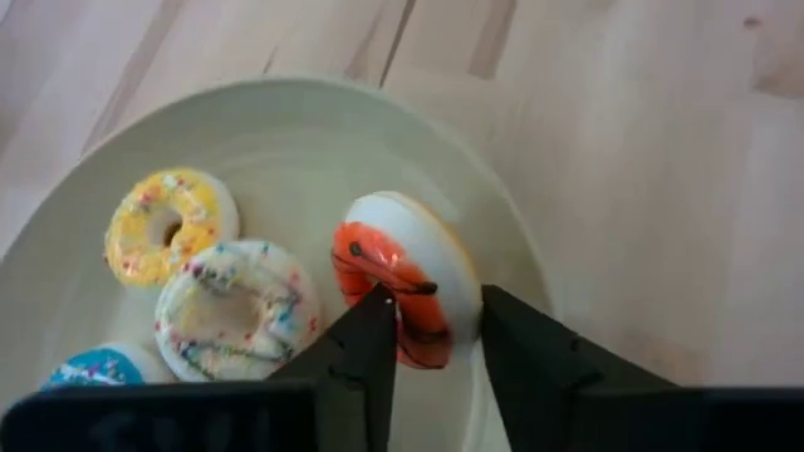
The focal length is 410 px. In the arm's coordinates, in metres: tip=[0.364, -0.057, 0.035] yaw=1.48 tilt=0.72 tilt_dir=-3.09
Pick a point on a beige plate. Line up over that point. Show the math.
Beige plate: at (303, 126)
Spot straight below the gripper: (443, 301)
Gap right in the picture ≈ -0.053 m
Gap up in the picture ≈ 0.075 m
Picture right, in the arm's axes = (cos(yaw), sin(yaw)) = (cos(1.48), sin(1.48)) = (0.091, 0.996)
Picture up, in the arm's axes = (-sin(yaw), cos(yaw)) = (-0.996, 0.091)
Move = gap right × picture right + gap up × picture up = -0.053 × (0.091, 0.996) + 0.075 × (-0.996, 0.091) = (-0.080, -0.046) m
Target = tip + move = (0.364, -0.057) + (-0.080, -0.046) = (0.284, -0.103) m
Distance to move = √((-0.080)² + (-0.046)²) = 0.092 m
Lined up already (within 0.02 m)? 0.092 ≥ 0.02, so no
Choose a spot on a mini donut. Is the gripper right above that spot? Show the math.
Mini donut: at (405, 291)
Spot straight below the gripper: (443, 301)
Gap right in the picture ≈ -0.008 m
Gap up in the picture ≈ -0.001 m
Picture right, in the arm's axes = (cos(yaw), sin(yaw)) = (cos(1.48), sin(1.48)) = (0.091, 0.996)
Picture up, in the arm's axes = (-sin(yaw), cos(yaw)) = (-0.996, 0.091)
Move = gap right × picture right + gap up × picture up = -0.008 × (0.091, 0.996) + (-0.001) × (-0.996, 0.091) = (0.000, -0.008) m
Target = tip + move = (0.364, -0.057) + (0.000, -0.008) = (0.364, -0.065) m
Distance to move = √(0.000² + (-0.008)²) = 0.008 m
Lined up (within 0.02 m)? 0.008 < 0.02, so yes
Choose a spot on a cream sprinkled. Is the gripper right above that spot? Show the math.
Cream sprinkled: at (236, 308)
Spot straight below the gripper: (443, 301)
Gap right in the picture ≈ -0.061 m
Gap up in the picture ≈ -0.001 m
Picture right, in the arm's axes = (cos(yaw), sin(yaw)) = (cos(1.48), sin(1.48)) = (0.091, 0.996)
Picture up, in the arm's axes = (-sin(yaw), cos(yaw)) = (-0.996, 0.091)
Move = gap right × picture right + gap up × picture up = -0.061 × (0.091, 0.996) + (-0.001) × (-0.996, 0.091) = (-0.005, -0.061) m
Target = tip + move = (0.364, -0.057) + (-0.005, -0.061) = (0.359, -0.118) m
Distance to move = √((-0.005)² + (-0.061)²) = 0.061 m
Lined up (within 0.02 m)? 0.061 ≥ 0.02, so no
